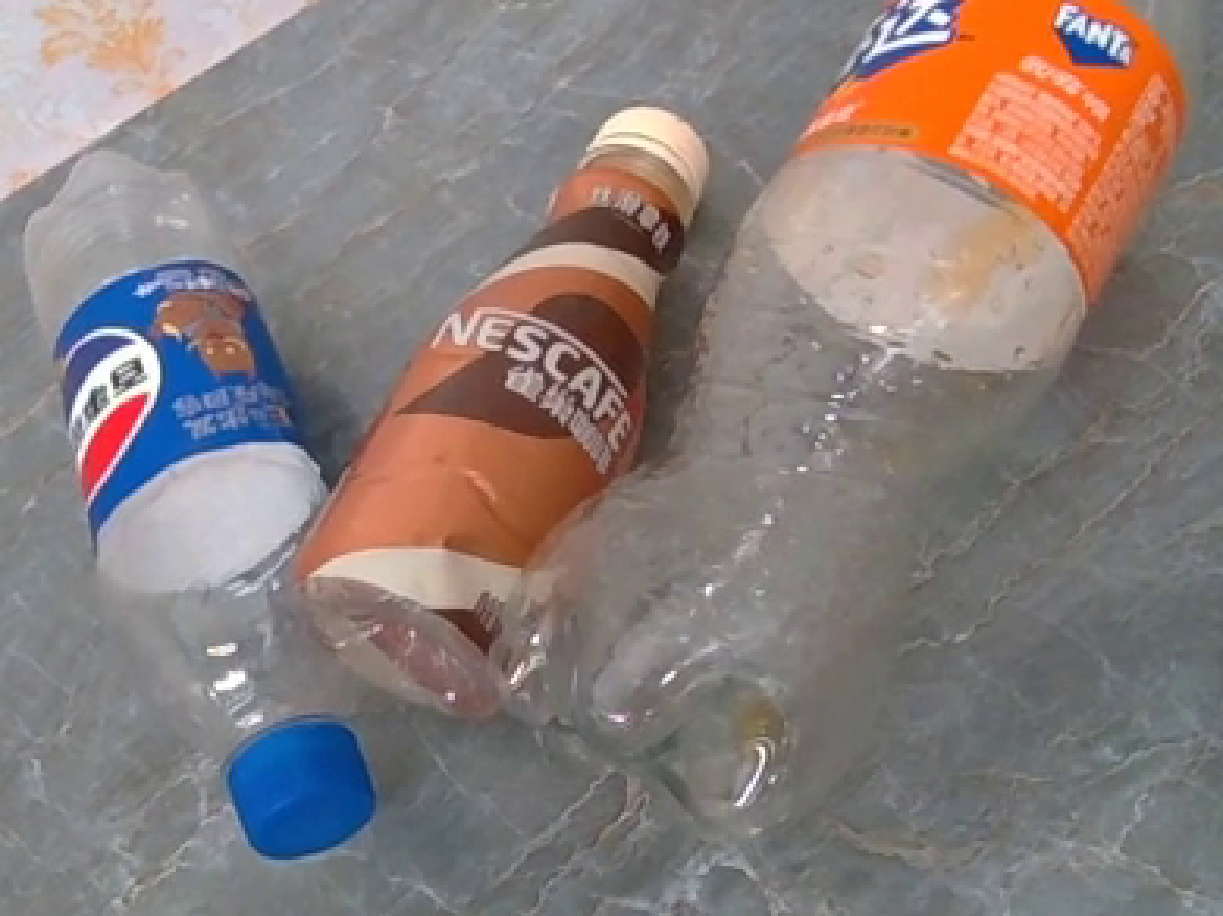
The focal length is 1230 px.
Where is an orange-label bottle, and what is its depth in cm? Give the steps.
Location: (1020, 76)
Endpoints: (870, 30), (1161, 178)
Size in the image = √((1161 − 870)² + (178 − 30)²) = 326 px
Physical size ≈ 6.5 cm
Distance = focal length × physical size / size in the image = 1230 × 6.5 / 326 = 24.5 cm
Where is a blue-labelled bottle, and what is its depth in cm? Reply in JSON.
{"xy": [205, 490], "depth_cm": 29.8}
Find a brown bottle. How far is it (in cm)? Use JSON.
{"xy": [512, 415], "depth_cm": 26.0}
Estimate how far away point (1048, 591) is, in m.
0.251
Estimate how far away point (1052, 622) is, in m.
0.248
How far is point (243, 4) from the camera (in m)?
0.469
